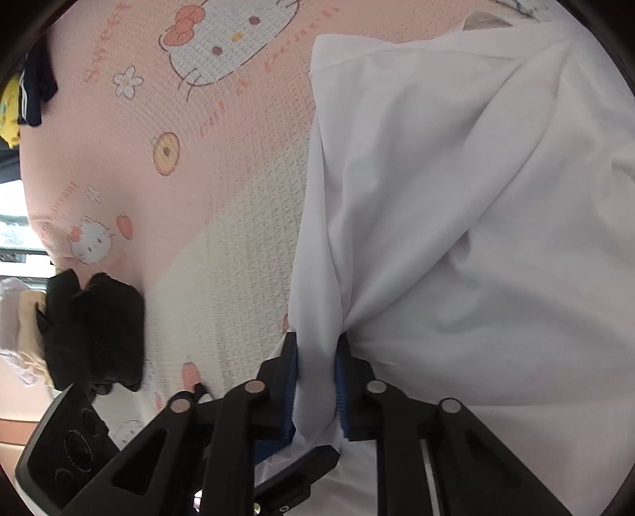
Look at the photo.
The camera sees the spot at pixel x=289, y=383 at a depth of 8.4 centimeters.
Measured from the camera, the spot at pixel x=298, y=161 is 12.4 centimeters away.
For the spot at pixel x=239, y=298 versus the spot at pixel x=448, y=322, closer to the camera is the spot at pixel x=448, y=322.
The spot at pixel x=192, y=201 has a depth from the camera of 20.1 centimeters.
